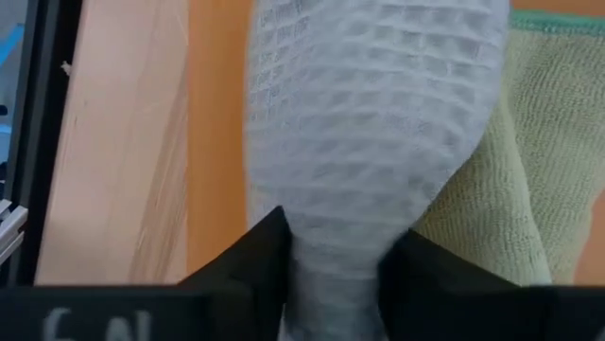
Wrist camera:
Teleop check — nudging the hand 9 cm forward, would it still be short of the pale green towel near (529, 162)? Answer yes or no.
No
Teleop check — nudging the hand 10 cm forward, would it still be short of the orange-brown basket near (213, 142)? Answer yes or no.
No
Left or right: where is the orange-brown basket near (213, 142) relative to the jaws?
Pretty sure it's left.
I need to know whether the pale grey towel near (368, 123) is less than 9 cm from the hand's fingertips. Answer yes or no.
Yes
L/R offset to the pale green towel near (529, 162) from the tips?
Probably 95 mm to the right.
